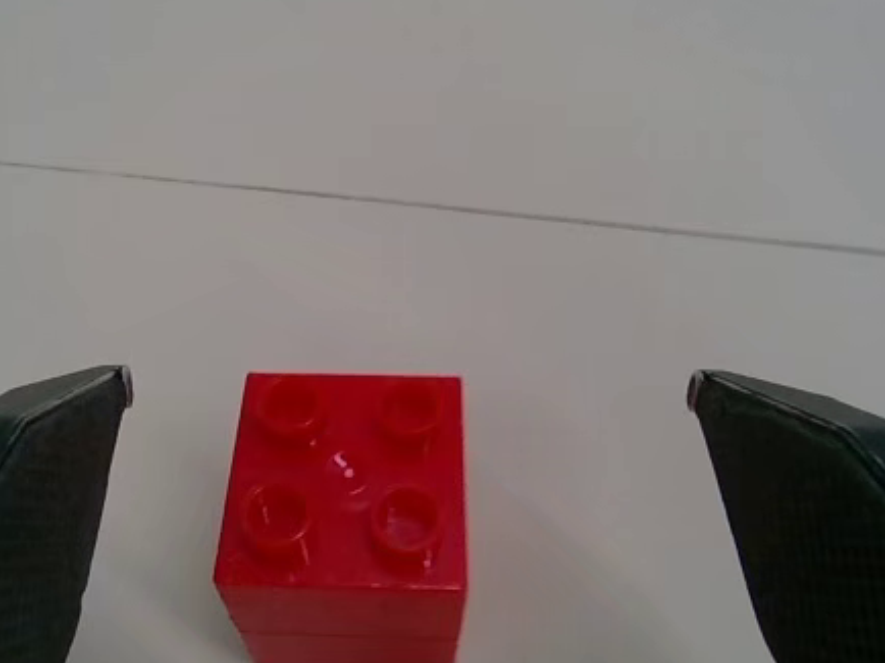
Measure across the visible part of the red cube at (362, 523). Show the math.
Real size ≈ 3.1 cm
Opposite edges: (224, 522), (464, 525)
Apparent size = √((464 - 224)² + (525 - 522)²) = 240 px
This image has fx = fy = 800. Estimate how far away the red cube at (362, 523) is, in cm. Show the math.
Distance from the camera = focal length · real size / apparent size = 800 · 3.1 / 240 = 10.3 cm
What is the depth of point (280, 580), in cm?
9.9
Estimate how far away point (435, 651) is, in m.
0.113
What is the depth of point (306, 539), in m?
0.102
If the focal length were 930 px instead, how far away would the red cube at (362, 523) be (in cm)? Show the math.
Distance from the camera = focal length · real size / apparent size = 930 · 3.1 / 240 = 12.0 cm
